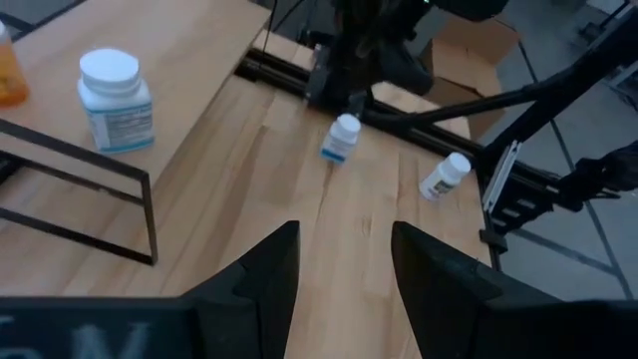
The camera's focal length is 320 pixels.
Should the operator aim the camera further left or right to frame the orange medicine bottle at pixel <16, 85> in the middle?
left

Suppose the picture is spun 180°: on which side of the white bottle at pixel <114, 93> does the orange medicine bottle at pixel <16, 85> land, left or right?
right

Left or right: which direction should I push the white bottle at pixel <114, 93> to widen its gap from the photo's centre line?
left

